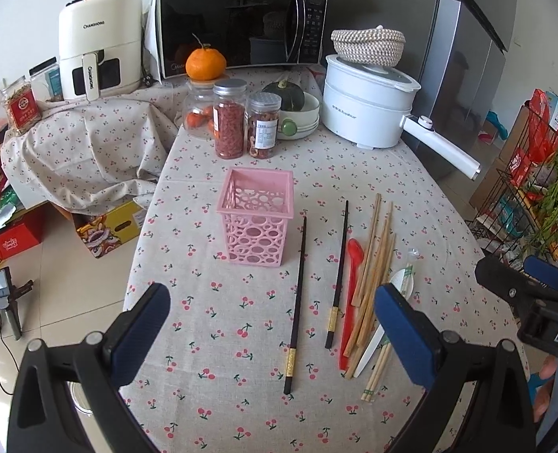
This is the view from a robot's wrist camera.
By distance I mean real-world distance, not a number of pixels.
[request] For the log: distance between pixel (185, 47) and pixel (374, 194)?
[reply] 51.6 cm
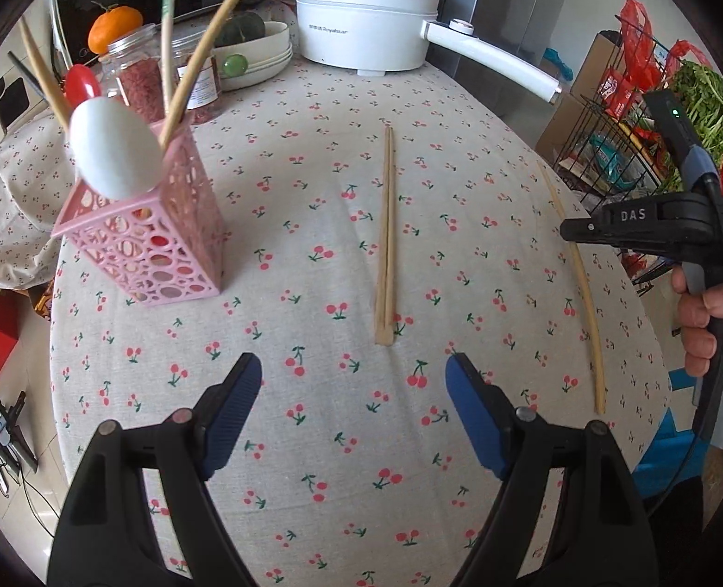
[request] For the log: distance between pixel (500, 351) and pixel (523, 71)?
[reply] 34.9 cm
